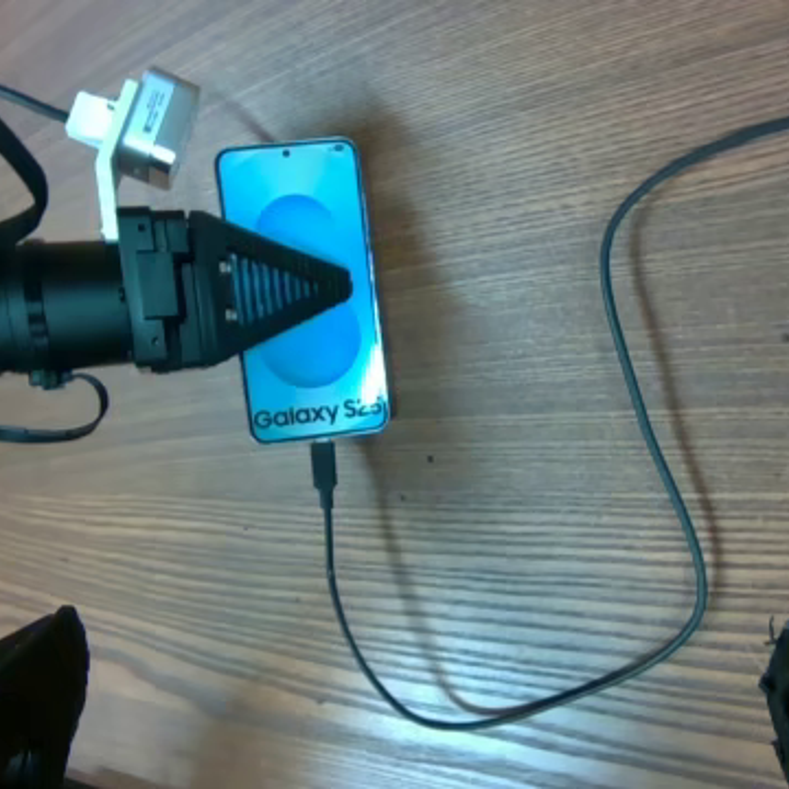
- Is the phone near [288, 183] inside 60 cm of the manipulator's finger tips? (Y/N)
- Y
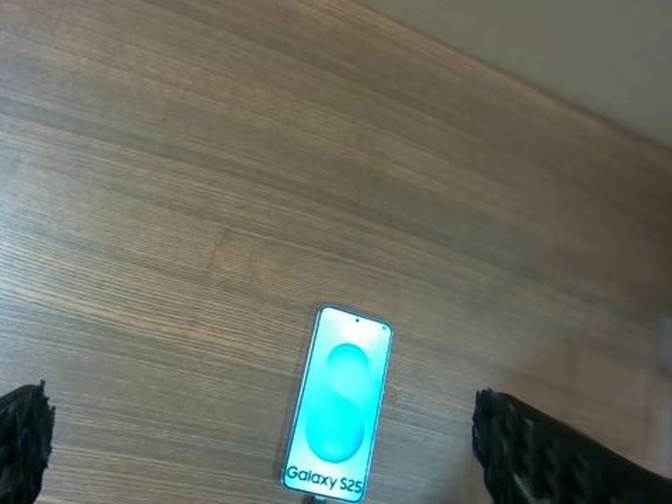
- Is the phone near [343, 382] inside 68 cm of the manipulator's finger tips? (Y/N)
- Y
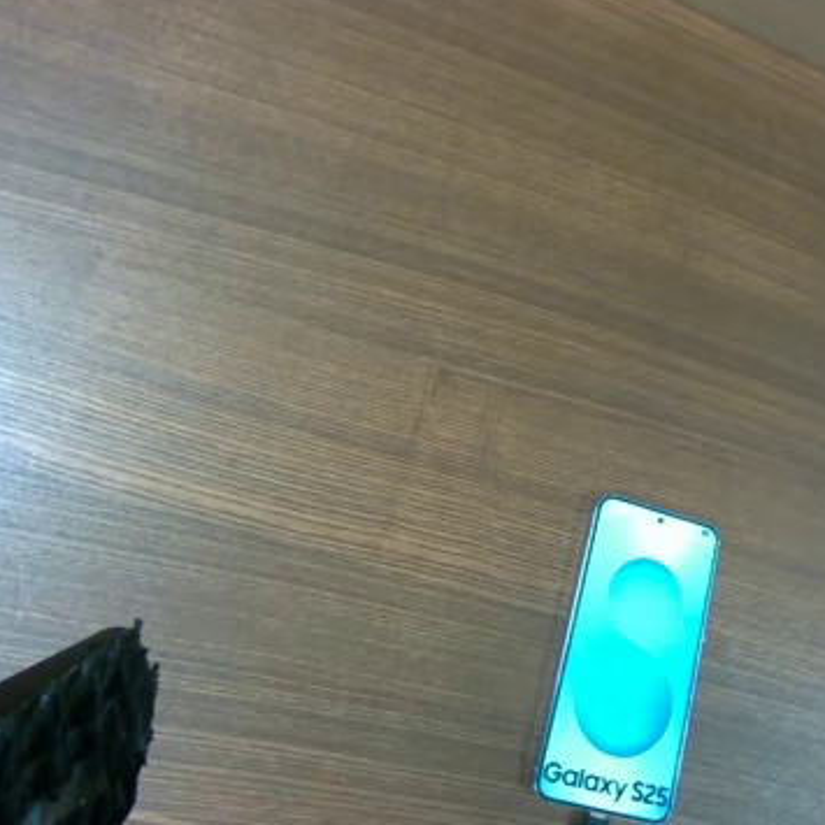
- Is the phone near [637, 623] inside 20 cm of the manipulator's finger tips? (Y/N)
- N
